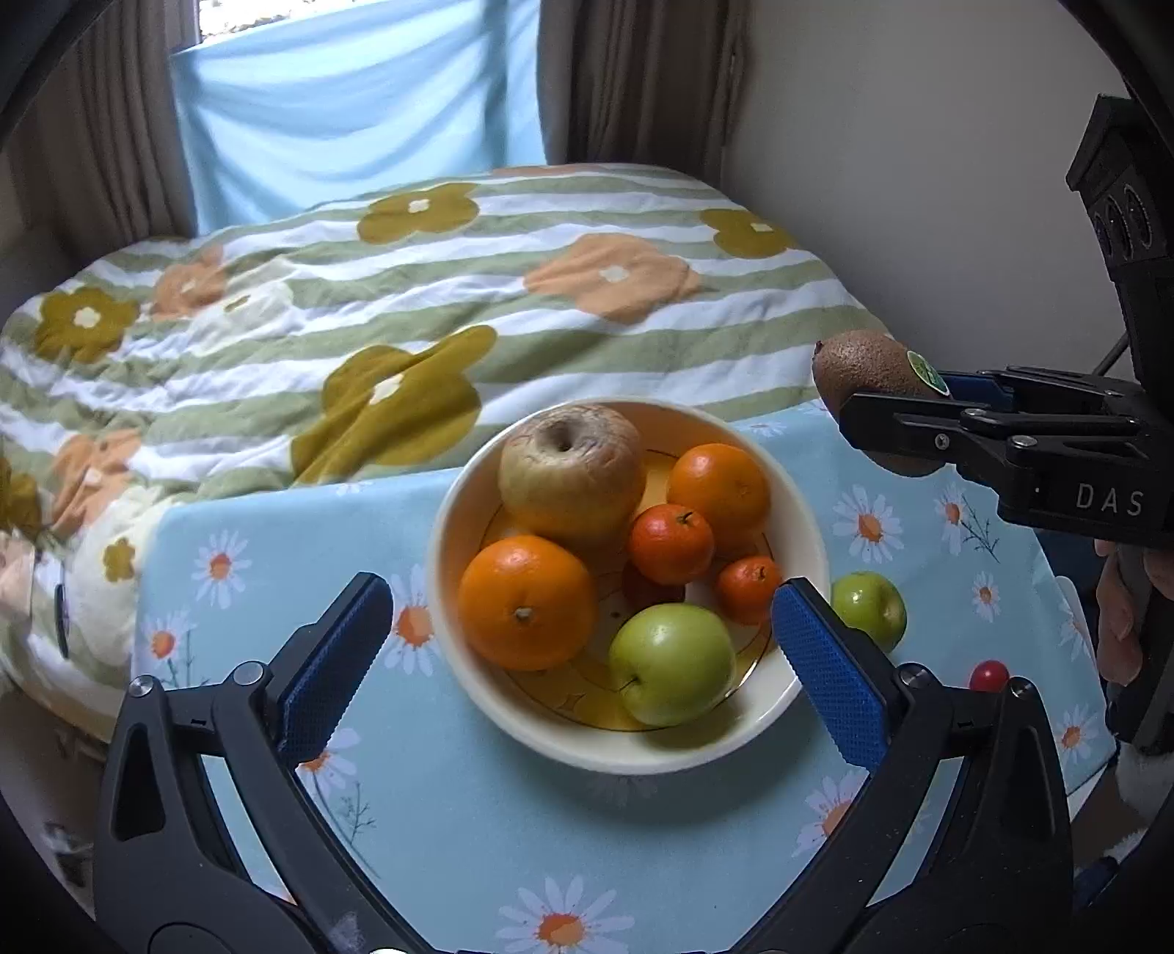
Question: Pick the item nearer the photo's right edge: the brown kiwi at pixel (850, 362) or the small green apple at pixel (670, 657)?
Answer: the brown kiwi

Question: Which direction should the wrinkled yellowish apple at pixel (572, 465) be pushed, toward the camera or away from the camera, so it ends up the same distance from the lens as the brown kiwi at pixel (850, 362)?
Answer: toward the camera

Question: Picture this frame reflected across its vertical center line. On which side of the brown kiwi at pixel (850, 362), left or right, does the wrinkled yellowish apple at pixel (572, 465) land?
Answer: right

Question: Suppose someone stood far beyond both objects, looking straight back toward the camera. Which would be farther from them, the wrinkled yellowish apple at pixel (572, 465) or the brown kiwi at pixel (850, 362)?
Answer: the brown kiwi

